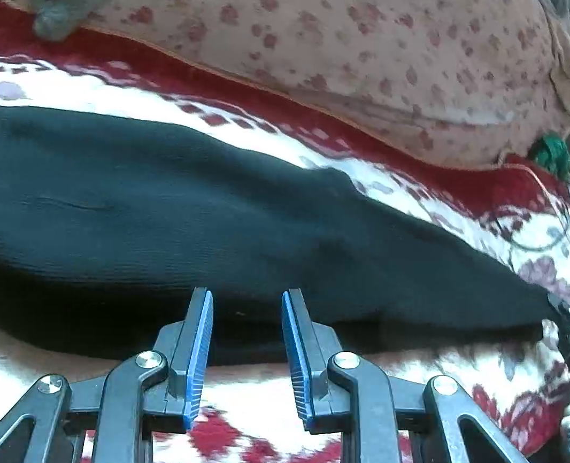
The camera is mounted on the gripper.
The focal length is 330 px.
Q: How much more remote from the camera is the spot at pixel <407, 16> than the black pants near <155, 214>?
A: Around 29.7cm
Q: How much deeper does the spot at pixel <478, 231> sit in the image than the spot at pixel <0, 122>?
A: Around 35.9cm
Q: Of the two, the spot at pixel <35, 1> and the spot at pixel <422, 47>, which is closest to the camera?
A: The spot at pixel <35, 1>
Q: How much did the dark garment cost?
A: Can't tell from the photo.
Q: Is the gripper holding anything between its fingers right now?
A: No, its fingers are open with nothing gripped between them.
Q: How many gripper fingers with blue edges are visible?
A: Two.
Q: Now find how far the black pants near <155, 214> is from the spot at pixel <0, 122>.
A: Around 12.1cm
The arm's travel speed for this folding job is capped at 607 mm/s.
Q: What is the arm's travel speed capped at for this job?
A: The arm's travel speed is capped at 607 mm/s.
